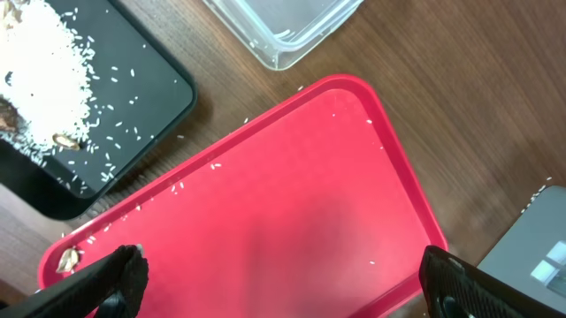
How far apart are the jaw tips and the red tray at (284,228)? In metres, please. ~0.25 metres
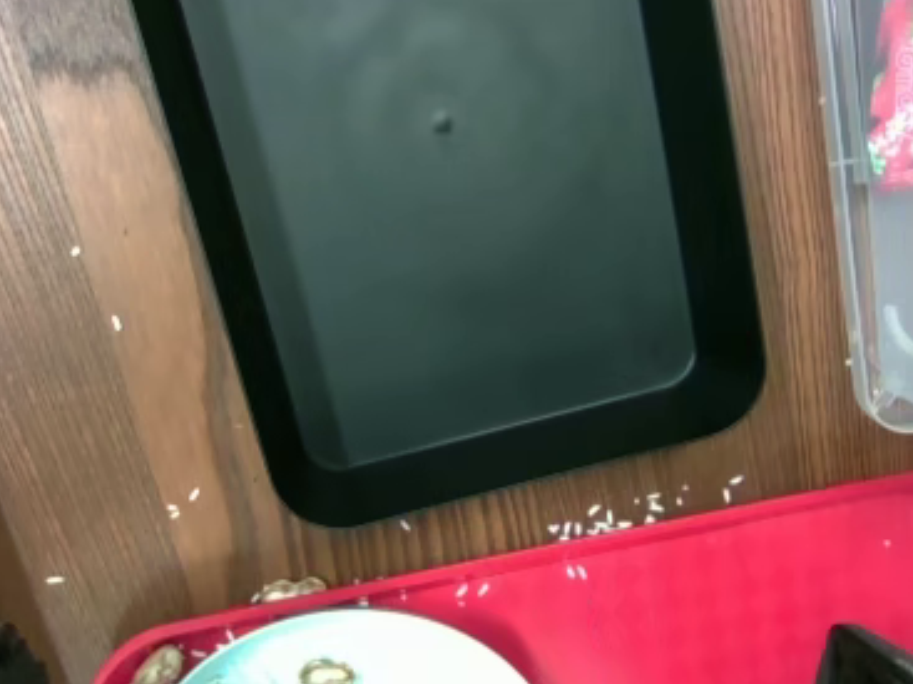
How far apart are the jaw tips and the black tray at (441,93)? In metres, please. ~0.26 metres
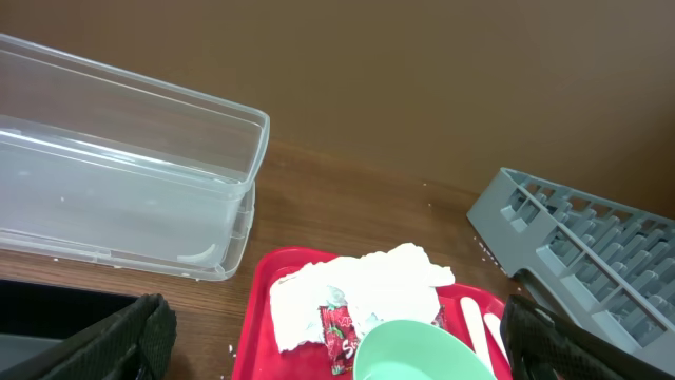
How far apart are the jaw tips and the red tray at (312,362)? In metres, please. ~0.21 metres
